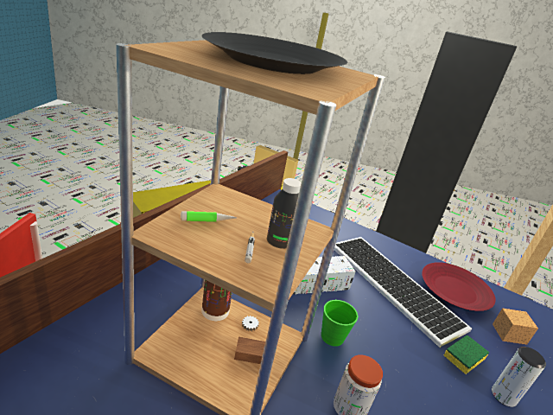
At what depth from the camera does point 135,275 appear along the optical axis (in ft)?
3.30

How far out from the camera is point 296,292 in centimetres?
104.3

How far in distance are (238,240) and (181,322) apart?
317 mm

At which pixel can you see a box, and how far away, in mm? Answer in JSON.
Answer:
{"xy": [515, 326], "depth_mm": 998}

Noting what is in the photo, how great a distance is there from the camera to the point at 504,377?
2.757 ft

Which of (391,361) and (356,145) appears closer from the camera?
(356,145)

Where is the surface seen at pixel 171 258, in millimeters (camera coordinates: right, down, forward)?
(-164, 79, 616)

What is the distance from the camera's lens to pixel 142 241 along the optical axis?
2.075 feet

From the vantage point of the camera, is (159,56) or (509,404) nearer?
(159,56)

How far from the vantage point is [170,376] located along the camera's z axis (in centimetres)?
75.9

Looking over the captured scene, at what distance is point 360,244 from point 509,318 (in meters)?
0.45

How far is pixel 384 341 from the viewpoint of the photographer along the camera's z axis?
0.95 meters

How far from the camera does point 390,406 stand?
2.629ft

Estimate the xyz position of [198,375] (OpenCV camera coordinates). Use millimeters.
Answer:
(-153, 328, 771)

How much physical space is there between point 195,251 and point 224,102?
0.30 m

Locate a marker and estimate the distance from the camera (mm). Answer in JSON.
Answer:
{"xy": [204, 216], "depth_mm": 703}

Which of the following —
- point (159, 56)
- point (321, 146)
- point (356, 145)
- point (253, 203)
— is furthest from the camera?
point (253, 203)

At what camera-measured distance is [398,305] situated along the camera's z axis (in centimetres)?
105.8

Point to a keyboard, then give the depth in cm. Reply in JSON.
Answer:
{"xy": [403, 292], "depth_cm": 110.2}

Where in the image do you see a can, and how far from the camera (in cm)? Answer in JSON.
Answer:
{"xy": [518, 376], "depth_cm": 81.0}

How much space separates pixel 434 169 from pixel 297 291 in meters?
1.87
